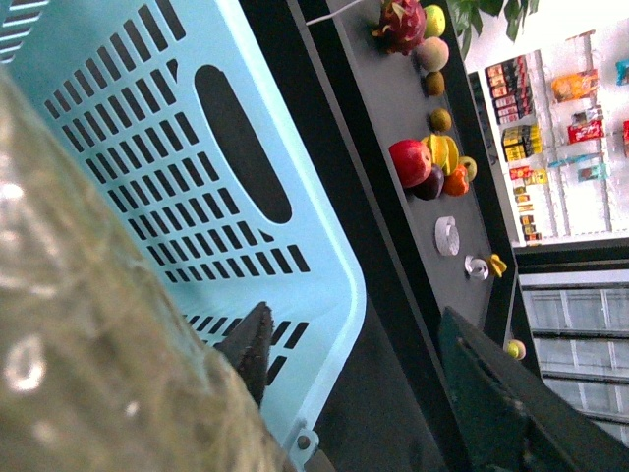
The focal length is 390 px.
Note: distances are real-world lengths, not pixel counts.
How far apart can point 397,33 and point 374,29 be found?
7.3cm

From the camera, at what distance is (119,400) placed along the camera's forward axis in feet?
0.24

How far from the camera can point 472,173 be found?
3.672 feet

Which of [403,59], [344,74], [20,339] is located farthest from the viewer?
[403,59]

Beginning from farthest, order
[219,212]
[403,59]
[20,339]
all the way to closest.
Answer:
[403,59] > [219,212] > [20,339]

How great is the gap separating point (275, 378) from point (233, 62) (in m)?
0.19

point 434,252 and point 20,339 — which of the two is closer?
point 20,339

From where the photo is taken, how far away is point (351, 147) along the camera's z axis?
1.880ft

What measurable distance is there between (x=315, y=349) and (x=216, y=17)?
205 millimetres

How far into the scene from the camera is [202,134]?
253mm

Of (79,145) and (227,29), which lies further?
(79,145)

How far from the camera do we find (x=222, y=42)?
21.4 centimetres

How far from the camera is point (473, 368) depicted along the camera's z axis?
0.08 m

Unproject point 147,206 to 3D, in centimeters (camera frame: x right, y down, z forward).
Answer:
(-13.2, -2.8, 31.0)

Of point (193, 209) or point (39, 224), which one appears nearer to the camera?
point (39, 224)

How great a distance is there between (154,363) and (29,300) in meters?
0.03

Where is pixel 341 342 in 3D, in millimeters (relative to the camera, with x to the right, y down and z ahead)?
(18, 67, 262)

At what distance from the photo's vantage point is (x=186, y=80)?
0.772ft

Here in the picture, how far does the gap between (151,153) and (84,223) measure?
0.728ft

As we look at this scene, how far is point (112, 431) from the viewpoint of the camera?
2.78 inches

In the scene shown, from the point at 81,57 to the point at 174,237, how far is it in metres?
0.14

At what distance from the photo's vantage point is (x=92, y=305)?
0.237 feet

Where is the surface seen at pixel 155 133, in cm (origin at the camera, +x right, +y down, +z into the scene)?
(-10.8, -7.4, 26.6)
